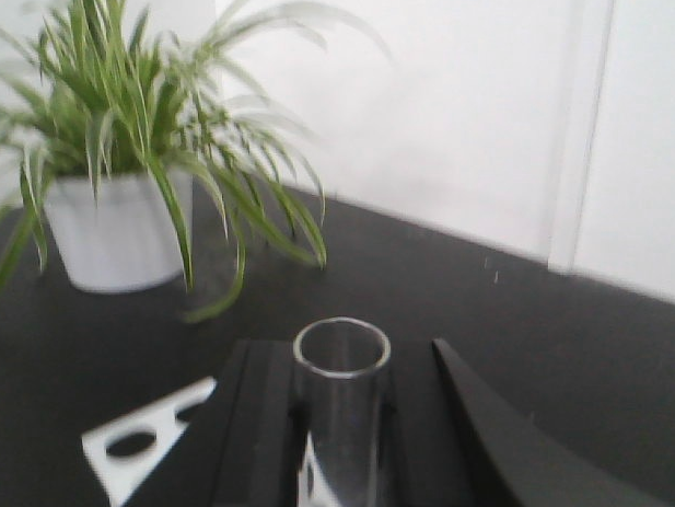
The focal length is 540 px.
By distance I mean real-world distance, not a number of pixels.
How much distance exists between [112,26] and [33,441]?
1.381 feet

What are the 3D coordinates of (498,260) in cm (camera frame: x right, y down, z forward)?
(20.0, 0.8, 67.3)

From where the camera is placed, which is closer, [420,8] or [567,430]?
[567,430]

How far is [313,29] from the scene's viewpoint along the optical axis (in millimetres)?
850

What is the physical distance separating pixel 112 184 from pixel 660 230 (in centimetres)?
56.2

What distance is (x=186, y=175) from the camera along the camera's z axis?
61.1 centimetres

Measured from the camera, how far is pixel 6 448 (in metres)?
0.38

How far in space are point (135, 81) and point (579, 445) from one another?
1.543 ft

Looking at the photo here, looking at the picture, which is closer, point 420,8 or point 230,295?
point 230,295

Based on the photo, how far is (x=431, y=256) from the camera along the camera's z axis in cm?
68.2

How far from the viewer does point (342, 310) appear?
561mm

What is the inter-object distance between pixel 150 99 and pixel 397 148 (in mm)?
382

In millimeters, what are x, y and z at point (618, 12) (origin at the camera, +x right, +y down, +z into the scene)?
(281, -241, 536)

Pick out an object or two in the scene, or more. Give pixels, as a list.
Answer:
- potted plant (131,134)

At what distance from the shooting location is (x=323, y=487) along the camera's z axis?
0.10m

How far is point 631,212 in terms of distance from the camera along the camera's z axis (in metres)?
0.58

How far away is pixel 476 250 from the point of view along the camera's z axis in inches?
27.65

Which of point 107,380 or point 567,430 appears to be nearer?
point 567,430
